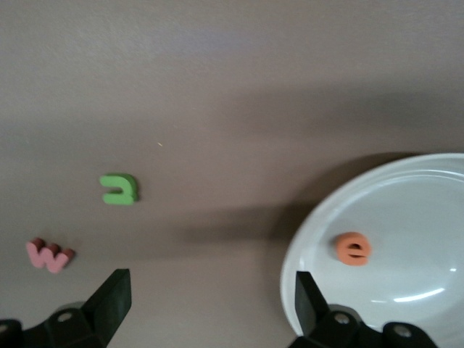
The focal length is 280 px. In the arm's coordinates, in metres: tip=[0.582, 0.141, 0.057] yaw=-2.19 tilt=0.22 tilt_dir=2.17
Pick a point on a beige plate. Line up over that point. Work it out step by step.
Beige plate: pixel (304, 232)
Spot straight below the gripper: (225, 225)
Offset right in the picture ≈ 0.058 m
Offset up in the picture ≈ 0.008 m (measured parallel to the ground, though from here the point appears below the landing spot)
Picture right, in the arm's axes = (cos(yaw), sin(yaw)) = (cos(-2.19), sin(-2.19)) = (-0.580, -0.814)
Picture up, in the arm's axes = (-sin(yaw), cos(yaw)) = (0.814, -0.580)
Move = offset right * picture right + offset up * picture up = 0.058 * (-0.580, -0.814) + 0.008 * (0.814, -0.580) = (-0.027, -0.052) m
Goal = tip + move = (0.582, 0.141) + (-0.027, -0.052) = (0.555, 0.089) m
Length of the move = sqrt((-0.027)^2 + (-0.052)^2) = 0.059 m
Lined up already (within 0.02 m)? 0.059 >= 0.02, so no
